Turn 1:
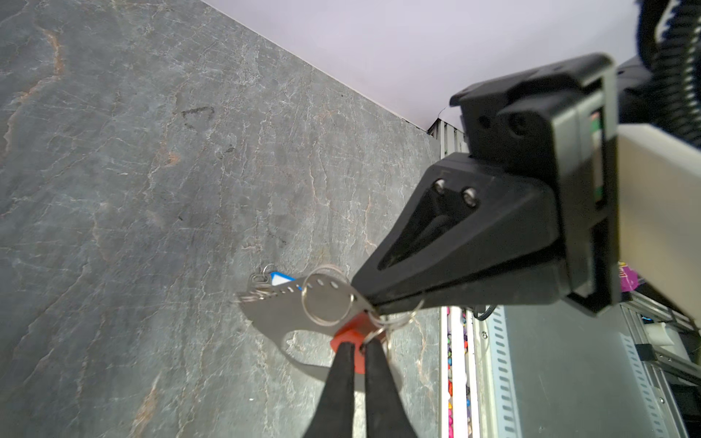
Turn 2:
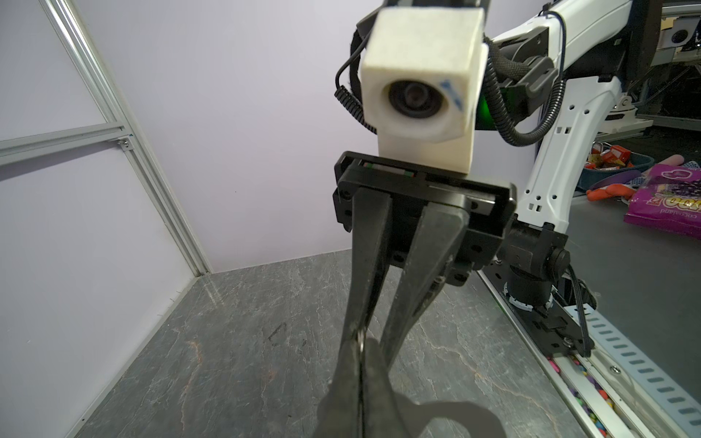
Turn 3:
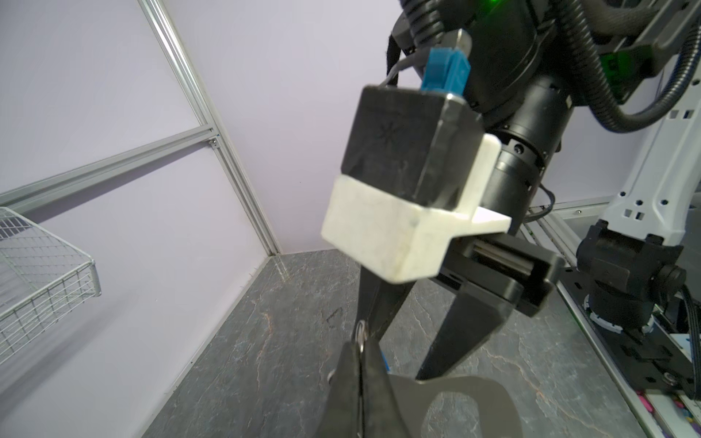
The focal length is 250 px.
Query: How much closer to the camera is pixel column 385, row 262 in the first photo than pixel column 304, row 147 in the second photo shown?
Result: 19.8 inches
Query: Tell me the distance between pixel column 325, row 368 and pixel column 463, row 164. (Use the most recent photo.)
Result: 17.8 inches
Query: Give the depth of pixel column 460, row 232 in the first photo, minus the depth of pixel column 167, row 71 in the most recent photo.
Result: -19.3 inches
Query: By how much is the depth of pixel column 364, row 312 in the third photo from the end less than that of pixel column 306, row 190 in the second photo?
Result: 21.9 inches
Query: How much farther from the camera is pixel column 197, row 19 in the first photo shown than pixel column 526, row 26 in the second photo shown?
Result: 6.9 inches
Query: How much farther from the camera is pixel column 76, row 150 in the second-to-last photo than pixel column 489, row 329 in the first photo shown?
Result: 3.7 inches
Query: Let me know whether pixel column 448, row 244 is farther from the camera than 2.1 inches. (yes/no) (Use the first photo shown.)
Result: Yes
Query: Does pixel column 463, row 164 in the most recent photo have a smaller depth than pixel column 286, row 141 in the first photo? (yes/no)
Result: Yes
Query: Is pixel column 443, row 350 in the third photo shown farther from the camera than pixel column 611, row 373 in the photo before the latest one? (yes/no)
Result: No
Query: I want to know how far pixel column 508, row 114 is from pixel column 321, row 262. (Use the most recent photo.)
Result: 23.9 inches
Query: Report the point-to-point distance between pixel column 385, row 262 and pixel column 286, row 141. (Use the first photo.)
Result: 12.6 inches
